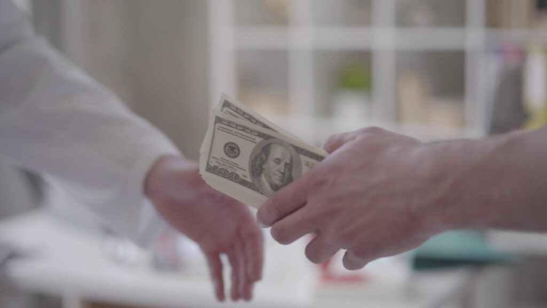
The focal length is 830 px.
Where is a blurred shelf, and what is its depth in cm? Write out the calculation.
Location: (349, 37)
Edges: (235, 37), (465, 39)
Size in pixels = √((465 - 235)² + (39 - 37)²) = 230 px
Physical size ≈ 92.0 cm
Distance from the camera = focal length × physical size / size in pixels = 830 × 92.0 / 230 = 332.0 cm
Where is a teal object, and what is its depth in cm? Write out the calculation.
Location: (458, 251)
Edges: (411, 254), (517, 257)
Size in pixels = √((517 - 411)² + (257 - 254)²) = 106 px
Physical size ≈ 27.2 cm
Distance from the camera = focal length × physical size / size in pixels = 830 × 27.2 / 106 = 213.0 cm
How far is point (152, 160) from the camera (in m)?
1.337
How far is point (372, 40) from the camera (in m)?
3.250
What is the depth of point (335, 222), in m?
1.053
